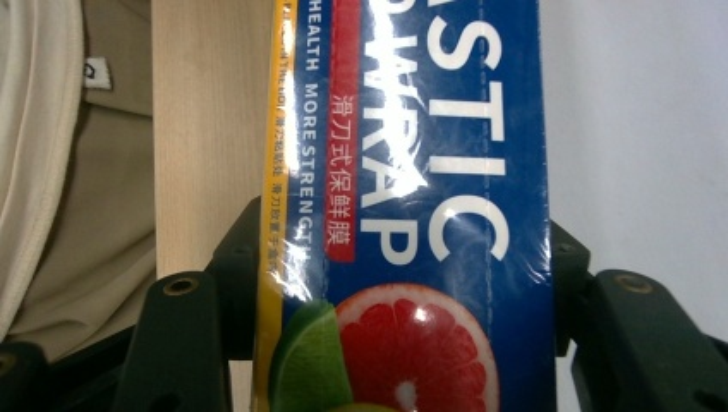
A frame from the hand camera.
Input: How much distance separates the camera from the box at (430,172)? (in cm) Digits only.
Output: 7.1
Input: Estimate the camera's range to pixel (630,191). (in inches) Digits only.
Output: 6.3
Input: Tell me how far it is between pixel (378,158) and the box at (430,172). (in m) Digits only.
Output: 0.010
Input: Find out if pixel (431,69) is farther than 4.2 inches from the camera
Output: No
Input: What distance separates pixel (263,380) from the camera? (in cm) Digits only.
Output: 6.8
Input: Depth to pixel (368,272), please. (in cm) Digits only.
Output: 6.8
